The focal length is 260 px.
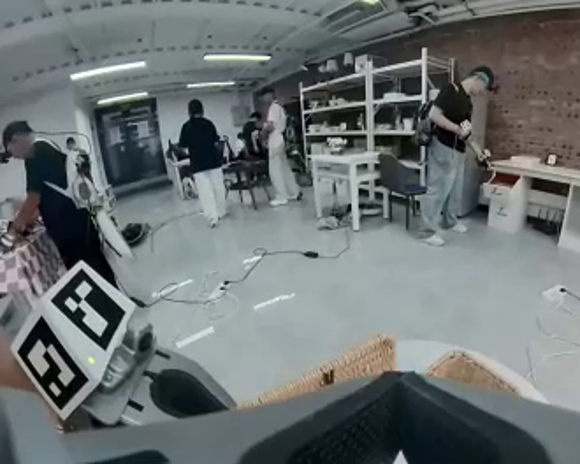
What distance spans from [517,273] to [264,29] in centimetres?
515.7

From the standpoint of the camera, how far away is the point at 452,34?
8.300 ft

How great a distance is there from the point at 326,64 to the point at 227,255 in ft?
11.762

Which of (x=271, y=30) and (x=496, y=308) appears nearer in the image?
(x=496, y=308)

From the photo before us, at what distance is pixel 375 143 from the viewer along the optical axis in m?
3.764

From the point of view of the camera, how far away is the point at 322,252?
2462 mm

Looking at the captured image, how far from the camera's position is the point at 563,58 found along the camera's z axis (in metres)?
1.442

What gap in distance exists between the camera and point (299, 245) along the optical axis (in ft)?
8.928

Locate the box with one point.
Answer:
(347, 369)

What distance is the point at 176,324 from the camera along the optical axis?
6.078 feet

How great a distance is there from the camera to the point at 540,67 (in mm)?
1693

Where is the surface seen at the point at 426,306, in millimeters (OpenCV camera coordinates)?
(808, 470, 1444)

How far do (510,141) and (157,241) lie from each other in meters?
4.548

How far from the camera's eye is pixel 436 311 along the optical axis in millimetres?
1373

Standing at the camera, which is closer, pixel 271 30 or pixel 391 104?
pixel 391 104

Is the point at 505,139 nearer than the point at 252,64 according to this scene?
Yes

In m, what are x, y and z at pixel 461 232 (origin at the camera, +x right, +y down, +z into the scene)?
(1.707, -0.005, 2.308)

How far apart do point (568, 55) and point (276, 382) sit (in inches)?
145.89
